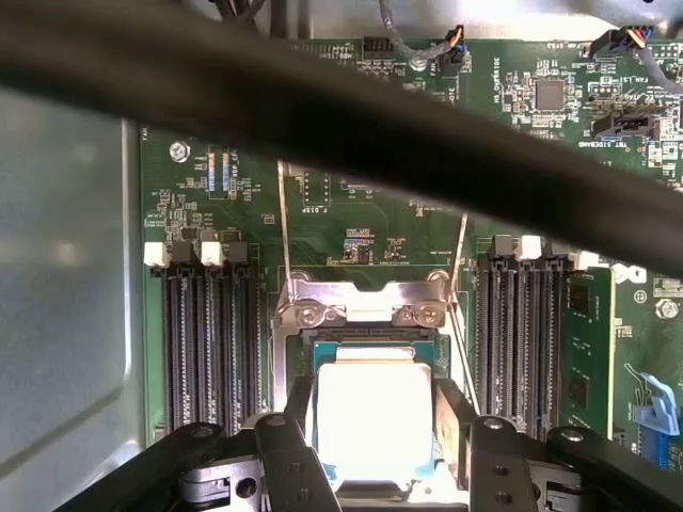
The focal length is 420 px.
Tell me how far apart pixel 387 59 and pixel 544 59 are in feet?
0.20

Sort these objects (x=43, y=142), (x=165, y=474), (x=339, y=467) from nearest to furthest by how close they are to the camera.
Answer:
(x=165, y=474), (x=43, y=142), (x=339, y=467)

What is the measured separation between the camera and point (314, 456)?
90mm

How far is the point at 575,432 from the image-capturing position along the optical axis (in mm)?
103

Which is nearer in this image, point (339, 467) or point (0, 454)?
point (0, 454)

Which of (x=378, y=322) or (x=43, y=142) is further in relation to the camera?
(x=378, y=322)

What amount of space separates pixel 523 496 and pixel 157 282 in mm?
141

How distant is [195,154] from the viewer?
6.48 inches

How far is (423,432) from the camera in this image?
0.499 ft

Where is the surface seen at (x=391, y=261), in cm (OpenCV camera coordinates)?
(1.9, 0.0, 16.7)

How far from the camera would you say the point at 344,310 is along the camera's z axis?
164 millimetres

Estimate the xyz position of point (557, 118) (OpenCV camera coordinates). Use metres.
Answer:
(0.085, -0.056, 0.165)

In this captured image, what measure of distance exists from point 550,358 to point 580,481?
7.8cm

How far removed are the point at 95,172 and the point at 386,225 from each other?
0.10 metres

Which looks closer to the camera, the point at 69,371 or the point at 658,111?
the point at 69,371

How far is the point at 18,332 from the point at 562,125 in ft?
0.64

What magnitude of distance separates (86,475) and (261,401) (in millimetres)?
62

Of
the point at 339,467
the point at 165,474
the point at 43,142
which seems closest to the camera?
the point at 165,474

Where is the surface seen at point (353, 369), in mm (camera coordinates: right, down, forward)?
(4, 40, 155)

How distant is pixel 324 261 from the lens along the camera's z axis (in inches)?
6.56

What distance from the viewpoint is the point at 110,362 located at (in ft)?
0.49

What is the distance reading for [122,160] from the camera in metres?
0.16

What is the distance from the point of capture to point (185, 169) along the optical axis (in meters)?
0.17
